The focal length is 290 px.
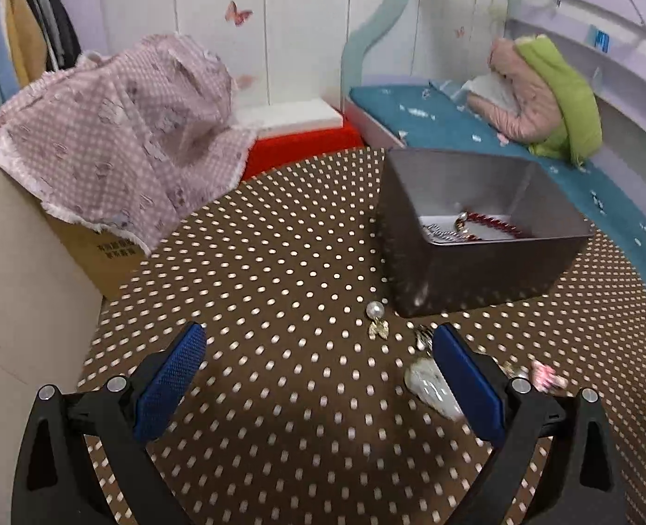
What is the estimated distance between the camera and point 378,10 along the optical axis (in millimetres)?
957

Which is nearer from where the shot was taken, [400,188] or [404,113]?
[400,188]

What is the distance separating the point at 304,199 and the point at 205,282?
11.4 cm

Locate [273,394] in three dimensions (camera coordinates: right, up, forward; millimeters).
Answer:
(-27, -74, 145)

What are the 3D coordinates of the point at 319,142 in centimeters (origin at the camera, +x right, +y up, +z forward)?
(-1.5, 49.7, 111.3)

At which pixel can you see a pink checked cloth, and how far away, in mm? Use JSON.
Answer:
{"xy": [123, 130], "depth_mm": 465}

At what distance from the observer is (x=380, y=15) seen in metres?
0.981

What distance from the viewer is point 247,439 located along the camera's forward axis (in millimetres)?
127

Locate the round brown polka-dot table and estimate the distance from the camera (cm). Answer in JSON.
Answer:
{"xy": [273, 271], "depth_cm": 20.0}

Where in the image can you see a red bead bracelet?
[495,223]

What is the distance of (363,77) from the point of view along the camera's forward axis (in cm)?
124.2

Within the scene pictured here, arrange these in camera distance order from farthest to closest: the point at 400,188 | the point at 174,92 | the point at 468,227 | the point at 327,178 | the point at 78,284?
1. the point at 78,284
2. the point at 174,92
3. the point at 327,178
4. the point at 468,227
5. the point at 400,188

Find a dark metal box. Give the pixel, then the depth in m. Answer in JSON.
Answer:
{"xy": [481, 266], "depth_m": 0.140}

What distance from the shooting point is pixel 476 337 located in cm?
16.5

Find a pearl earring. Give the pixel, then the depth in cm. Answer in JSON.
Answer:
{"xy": [376, 312], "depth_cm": 17.3}

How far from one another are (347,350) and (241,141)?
105.5 cm

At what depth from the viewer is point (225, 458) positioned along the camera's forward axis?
0.390 ft

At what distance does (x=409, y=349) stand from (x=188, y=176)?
0.872 meters

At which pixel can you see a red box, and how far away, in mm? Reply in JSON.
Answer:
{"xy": [299, 144], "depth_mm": 1093}

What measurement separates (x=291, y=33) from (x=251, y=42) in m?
0.187

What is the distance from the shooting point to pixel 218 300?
0.183 meters

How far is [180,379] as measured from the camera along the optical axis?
0.087 metres

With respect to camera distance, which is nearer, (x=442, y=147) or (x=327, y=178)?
(x=327, y=178)
